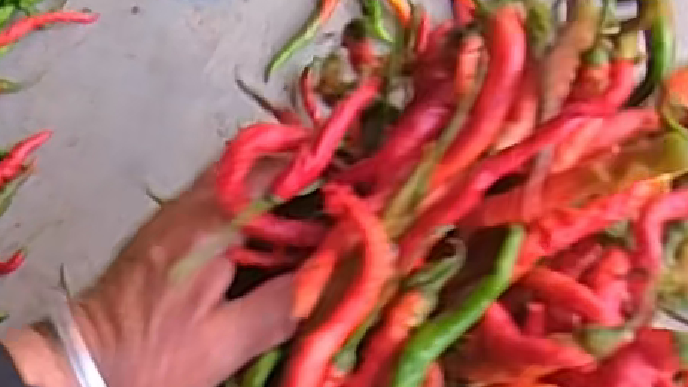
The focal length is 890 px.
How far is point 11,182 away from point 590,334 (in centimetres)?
42.9

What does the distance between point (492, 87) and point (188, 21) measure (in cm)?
40.9

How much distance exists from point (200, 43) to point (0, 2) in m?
0.151

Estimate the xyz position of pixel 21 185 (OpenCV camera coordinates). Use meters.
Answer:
(-0.220, -0.005, 0.593)

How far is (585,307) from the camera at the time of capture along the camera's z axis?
0.294m

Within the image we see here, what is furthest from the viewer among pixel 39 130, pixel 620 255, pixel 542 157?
pixel 39 130

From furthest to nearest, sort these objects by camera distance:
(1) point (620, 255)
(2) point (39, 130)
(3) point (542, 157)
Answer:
(2) point (39, 130), (1) point (620, 255), (3) point (542, 157)

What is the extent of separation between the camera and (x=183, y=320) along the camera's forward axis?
0.293 m

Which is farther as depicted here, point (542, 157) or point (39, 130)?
point (39, 130)

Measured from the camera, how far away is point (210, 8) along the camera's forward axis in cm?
66.8

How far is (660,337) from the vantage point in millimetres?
278

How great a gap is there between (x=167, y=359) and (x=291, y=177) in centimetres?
7.1

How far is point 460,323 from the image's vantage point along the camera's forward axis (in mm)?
289

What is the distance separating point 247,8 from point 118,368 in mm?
435

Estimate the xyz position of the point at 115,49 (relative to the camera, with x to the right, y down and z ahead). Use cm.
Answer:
(-17.0, -10.7, 64.6)

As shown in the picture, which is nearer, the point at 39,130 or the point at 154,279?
the point at 154,279

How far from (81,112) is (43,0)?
98 millimetres

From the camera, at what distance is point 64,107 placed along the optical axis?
62.6 cm

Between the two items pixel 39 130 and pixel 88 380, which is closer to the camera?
pixel 88 380

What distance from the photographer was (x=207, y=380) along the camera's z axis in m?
0.295

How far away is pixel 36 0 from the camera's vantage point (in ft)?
2.114

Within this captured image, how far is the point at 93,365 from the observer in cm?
29.2

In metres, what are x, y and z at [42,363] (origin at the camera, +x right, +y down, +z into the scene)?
(-0.097, 0.055, 0.281)
